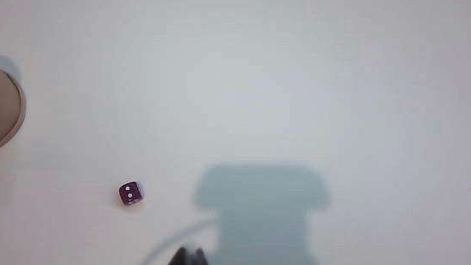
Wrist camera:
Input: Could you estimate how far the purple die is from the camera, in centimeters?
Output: 25.5 cm
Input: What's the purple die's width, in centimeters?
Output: 1.3 cm
